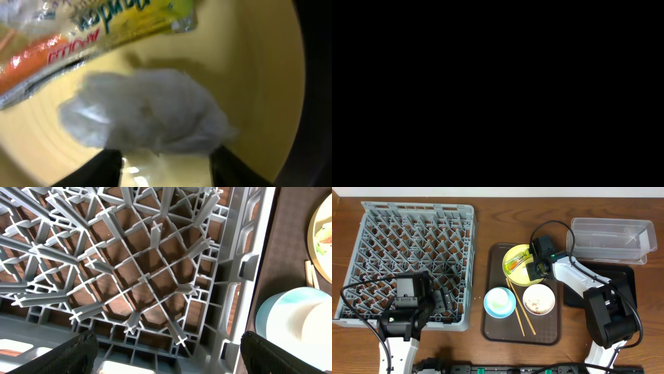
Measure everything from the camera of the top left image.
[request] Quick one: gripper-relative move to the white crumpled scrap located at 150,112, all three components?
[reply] To bring the fingertips to the white crumpled scrap located at 150,112, the gripper must move 7 millimetres to the left, 27 millimetres up and 1 millimetre forward.
